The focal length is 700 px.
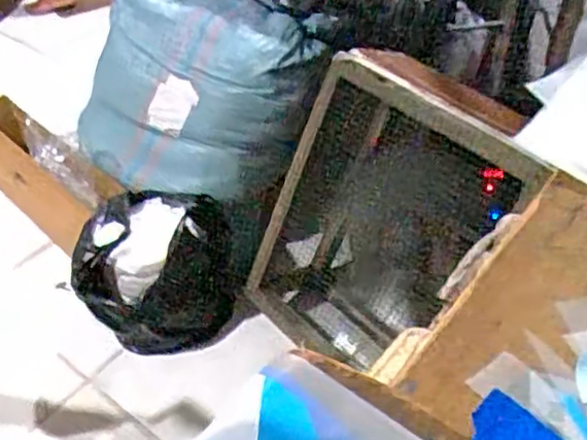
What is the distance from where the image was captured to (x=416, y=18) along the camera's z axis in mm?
1969

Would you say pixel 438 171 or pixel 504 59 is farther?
pixel 504 59

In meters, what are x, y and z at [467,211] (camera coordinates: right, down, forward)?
(0.332, -0.018, 1.410)

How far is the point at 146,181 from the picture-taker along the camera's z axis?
164.3 cm

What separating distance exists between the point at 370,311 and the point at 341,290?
0.078m

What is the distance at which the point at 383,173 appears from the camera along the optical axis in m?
1.434

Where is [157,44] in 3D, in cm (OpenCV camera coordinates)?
(-30.4, -39.1, 151.2)

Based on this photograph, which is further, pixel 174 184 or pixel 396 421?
pixel 174 184

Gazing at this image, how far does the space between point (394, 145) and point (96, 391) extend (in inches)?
32.04

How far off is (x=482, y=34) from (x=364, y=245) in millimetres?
858

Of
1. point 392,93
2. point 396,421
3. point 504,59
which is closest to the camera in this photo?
point 396,421

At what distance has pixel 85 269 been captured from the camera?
142.8 cm

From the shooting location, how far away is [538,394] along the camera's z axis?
0.621 meters

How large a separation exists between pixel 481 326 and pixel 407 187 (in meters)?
0.782

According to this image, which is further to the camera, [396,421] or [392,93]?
[392,93]

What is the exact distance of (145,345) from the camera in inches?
60.67

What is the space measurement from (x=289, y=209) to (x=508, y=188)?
468 mm

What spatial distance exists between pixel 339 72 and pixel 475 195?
34.8 centimetres

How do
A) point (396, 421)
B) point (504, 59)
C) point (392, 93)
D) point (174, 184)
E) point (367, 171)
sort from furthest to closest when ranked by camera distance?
point (504, 59)
point (174, 184)
point (367, 171)
point (392, 93)
point (396, 421)

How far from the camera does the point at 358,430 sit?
1.780 feet

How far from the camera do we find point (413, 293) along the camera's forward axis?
5.049 feet

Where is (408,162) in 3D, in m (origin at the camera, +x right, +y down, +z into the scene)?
(0.217, -0.112, 1.374)

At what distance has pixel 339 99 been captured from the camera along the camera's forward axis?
1357 mm
